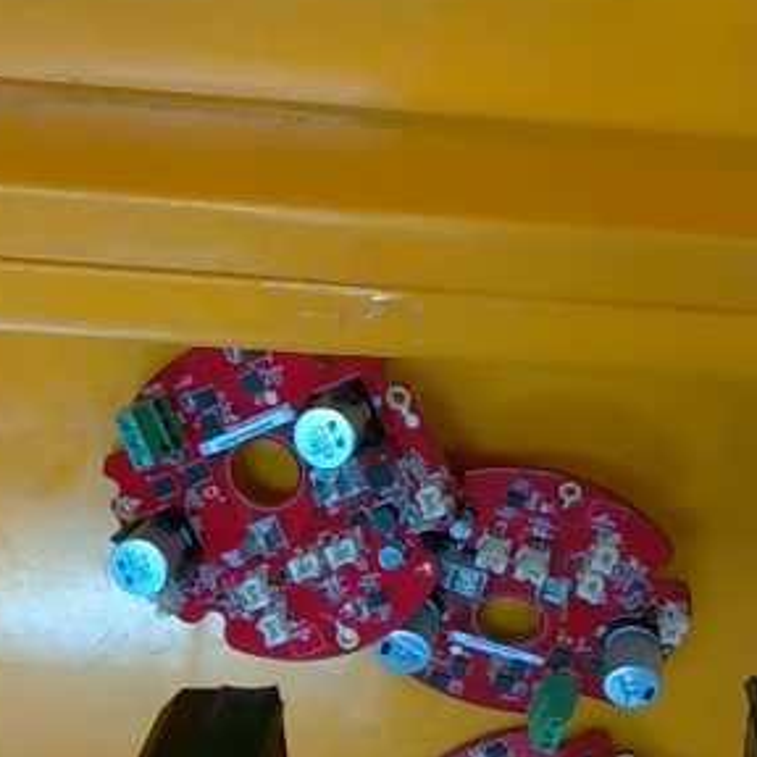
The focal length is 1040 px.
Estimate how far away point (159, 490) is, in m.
0.27
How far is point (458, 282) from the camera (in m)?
0.20
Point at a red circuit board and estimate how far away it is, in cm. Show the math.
Location: (353, 555)
Edge pixels: (117, 493), (447, 520)
Span in pixels = √((447 − 117)² + (520 − 493)²) = 331 px
Physical span ≈ 9.1 cm
Distance = focal length × physical span ÷ span in pixels = 1040 × 9.1 ÷ 331 = 28.6 cm
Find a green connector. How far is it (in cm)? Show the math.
Location: (550, 713)
Edge pixels: (538, 751), (565, 671)
Span in pixels = √((565 − 538)² + (751 − 671)²) = 84 px
Physical span ≈ 2.3 cm
Distance = focal length × physical span ÷ span in pixels = 1040 × 2.3 ÷ 84 = 28.5 cm
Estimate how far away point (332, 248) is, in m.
0.20
